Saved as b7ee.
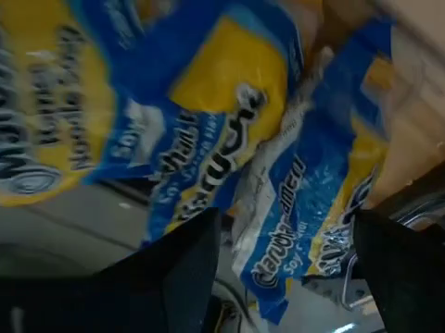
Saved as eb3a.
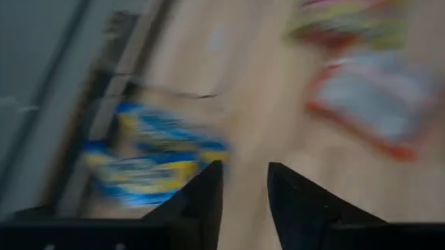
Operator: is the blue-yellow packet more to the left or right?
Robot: Left
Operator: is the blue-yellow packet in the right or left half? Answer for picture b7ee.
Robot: Right
